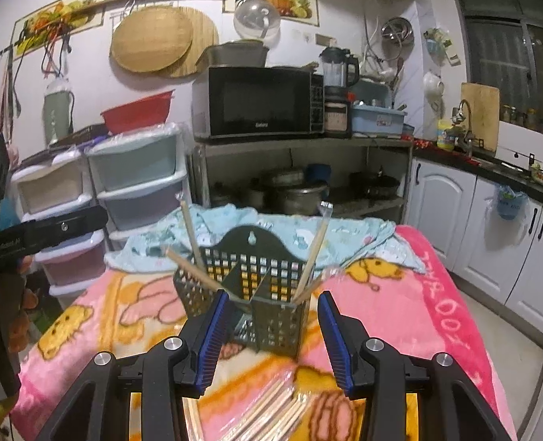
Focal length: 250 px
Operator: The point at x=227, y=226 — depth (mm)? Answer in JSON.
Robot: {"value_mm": 592}
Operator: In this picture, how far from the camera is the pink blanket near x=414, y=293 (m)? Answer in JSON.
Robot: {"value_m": 0.390}
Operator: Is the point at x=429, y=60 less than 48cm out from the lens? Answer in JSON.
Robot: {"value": false}
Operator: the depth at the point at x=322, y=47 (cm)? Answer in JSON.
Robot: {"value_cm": 116.2}
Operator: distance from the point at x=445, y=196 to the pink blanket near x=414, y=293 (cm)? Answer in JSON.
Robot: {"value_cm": 102.9}
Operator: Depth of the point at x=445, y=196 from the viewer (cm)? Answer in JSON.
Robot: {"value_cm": 110.1}
